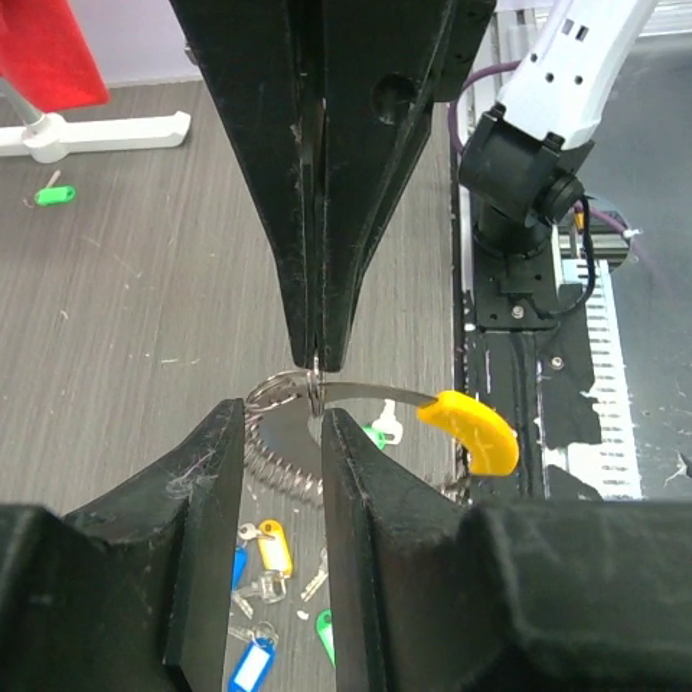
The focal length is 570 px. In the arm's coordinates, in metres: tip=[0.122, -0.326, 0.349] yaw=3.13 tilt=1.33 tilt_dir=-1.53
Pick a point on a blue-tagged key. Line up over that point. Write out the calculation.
Blue-tagged key: at (257, 659)
Spot straight below the gripper: (368, 546)
Gap right in the picture ≈ -0.087 m
Gap up in the picture ≈ -0.080 m
Picture right, in the arm's axes = (cos(yaw), sin(yaw)) = (cos(3.13), sin(3.13)) = (-1.000, 0.012)
Picture up, in the arm's axes = (-sin(yaw), cos(yaw)) = (-0.012, -1.000)
Move = gap right * picture right + gap up * picture up = -0.087 * (-1.000, 0.012) + (-0.080) * (-0.012, -1.000) = (0.088, 0.079) m
New position = tip + move = (0.122, -0.326) + (0.088, 0.079) = (0.210, -0.247) m
Distance to move = sqrt(0.088^2 + 0.079^2) = 0.118 m
Already lined up (within 0.02 m)? 0.118 >= 0.02, so no
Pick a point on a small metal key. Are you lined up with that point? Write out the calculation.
Small metal key: at (267, 587)
Spot straight below the gripper: (368, 546)
Gap right in the picture ≈ -0.081 m
Gap up in the picture ≈ -0.030 m
Picture right, in the arm's axes = (cos(yaw), sin(yaw)) = (cos(3.13), sin(3.13)) = (-1.000, 0.012)
Picture up, in the arm's axes = (-sin(yaw), cos(yaw)) = (-0.012, -1.000)
Move = gap right * picture right + gap up * picture up = -0.081 * (-1.000, 0.012) + (-0.030) * (-0.012, -1.000) = (0.081, 0.029) m
New position = tip + move = (0.122, -0.326) + (0.081, 0.029) = (0.203, -0.297) m
Distance to move = sqrt(0.081^2 + 0.029^2) = 0.086 m
Lined up (within 0.02 m)? 0.086 >= 0.02, so no
